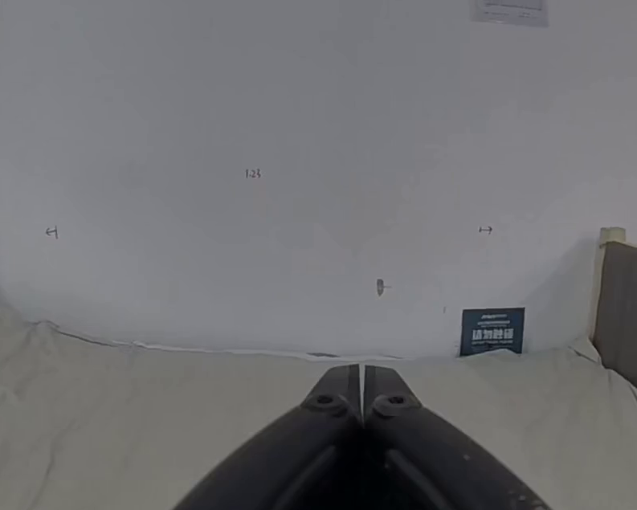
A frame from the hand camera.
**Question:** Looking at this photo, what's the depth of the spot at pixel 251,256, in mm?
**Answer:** 1215

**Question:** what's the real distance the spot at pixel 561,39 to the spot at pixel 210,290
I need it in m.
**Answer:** 1.194

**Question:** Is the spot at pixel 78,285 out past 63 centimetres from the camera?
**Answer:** yep

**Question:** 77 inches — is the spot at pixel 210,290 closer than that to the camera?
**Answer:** yep

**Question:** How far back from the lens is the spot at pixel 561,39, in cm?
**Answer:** 102.8

